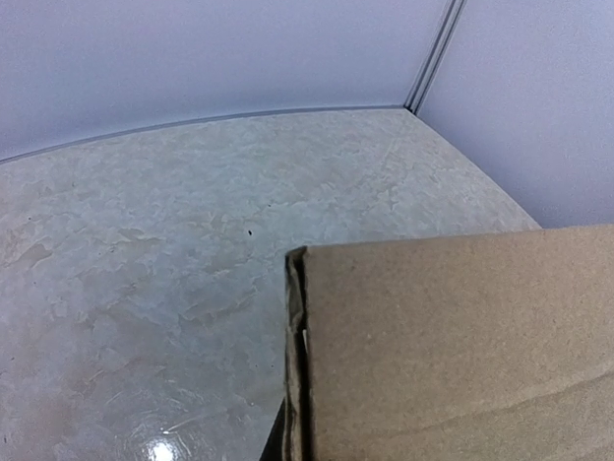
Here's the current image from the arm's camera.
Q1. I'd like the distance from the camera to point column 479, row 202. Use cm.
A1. 56.9 cm

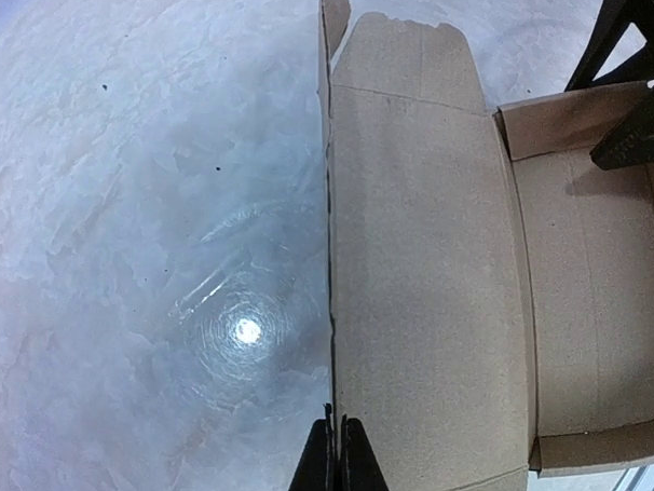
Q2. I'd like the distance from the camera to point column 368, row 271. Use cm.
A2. 15.6 cm

